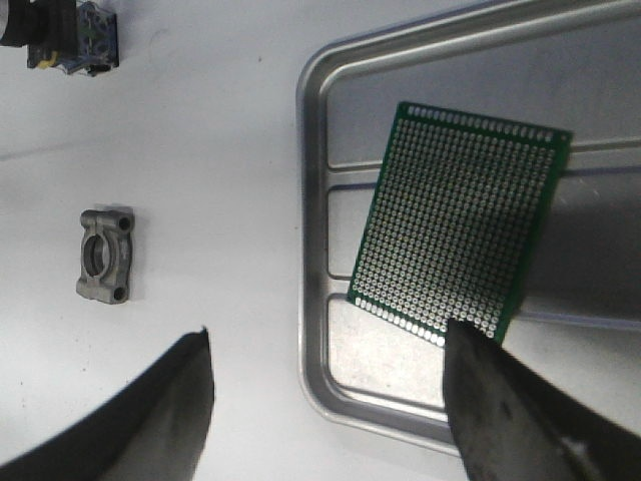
- how far ahead of the gripper tips is the shallow silver-grey metal tray at <332, 131> along its axis
[1] 32.0 cm
[2] 18.3 cm
[3] 10.4 cm
- [3] 10.4 cm
- Tell me the sideways distance I'd have to cover to line up with the shallow silver-grey metal tray at <332, 131>. Report lengths in centimetres.
- Right 0.2 cm
- In the wrist image, what vertical offset does the shallow silver-grey metal tray at <332, 131> have from the end effector's pointing axis?
[1] up 3.7 cm
[2] down 3.7 cm
- [1] up 3.7 cm
